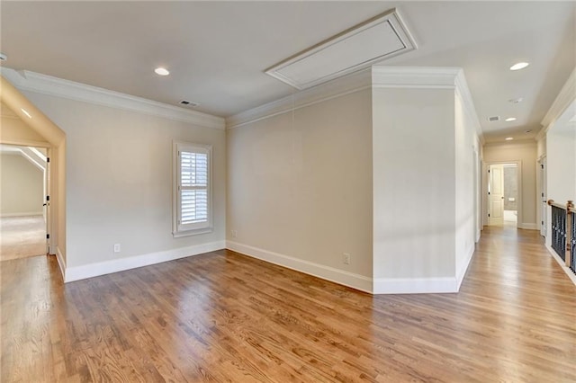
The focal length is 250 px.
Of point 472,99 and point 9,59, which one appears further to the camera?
point 472,99

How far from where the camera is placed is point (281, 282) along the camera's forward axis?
11.3 ft

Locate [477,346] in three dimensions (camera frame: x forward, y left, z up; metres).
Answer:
(2.01, -1.51, -1.24)

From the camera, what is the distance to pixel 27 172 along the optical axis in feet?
35.8

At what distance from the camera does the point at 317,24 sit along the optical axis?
7.13 ft

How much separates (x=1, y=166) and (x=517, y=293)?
1641 centimetres

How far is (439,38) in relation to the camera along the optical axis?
2350 mm

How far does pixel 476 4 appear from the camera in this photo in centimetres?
191

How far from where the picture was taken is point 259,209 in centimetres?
457

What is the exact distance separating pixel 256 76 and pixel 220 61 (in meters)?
0.54

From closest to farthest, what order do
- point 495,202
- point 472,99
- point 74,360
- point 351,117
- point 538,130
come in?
1. point 74,360
2. point 351,117
3. point 472,99
4. point 538,130
5. point 495,202

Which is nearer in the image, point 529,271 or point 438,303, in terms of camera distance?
point 438,303

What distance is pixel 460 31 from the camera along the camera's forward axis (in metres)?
2.25

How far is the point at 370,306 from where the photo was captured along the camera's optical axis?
272 cm

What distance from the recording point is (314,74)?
3113mm

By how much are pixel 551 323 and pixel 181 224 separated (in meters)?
4.95

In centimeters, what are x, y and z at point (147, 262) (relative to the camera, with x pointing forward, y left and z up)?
(416, 232, -116)

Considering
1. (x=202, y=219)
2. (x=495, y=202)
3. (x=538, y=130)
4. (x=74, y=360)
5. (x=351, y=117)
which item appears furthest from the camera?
(x=495, y=202)

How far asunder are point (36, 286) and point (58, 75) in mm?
2721

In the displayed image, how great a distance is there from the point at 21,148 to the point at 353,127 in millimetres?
10816

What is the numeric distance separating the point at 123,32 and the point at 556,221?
6.96 meters

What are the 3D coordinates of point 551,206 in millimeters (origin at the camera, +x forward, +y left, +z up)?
(4820, -5019, -283)

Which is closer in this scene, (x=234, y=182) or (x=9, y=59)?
(x=9, y=59)
